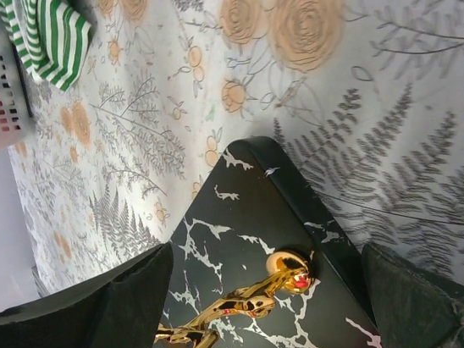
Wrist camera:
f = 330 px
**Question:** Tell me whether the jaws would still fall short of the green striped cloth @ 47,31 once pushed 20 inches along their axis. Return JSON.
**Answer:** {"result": false}

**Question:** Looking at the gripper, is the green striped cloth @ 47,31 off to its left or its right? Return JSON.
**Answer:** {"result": "left"}

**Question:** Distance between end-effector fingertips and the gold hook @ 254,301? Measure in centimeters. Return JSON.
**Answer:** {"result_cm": 2.8}

